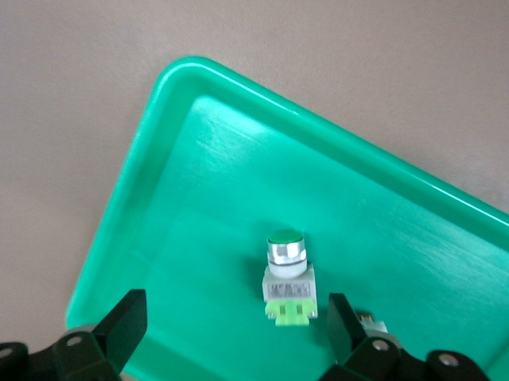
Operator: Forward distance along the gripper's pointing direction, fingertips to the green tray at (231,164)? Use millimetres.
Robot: 77 mm.
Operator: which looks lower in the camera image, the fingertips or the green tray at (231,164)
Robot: The fingertips.
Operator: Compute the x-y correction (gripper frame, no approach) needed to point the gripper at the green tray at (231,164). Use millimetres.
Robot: 9 mm left and 78 mm up.
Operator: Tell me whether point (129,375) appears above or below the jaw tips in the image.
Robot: Below.
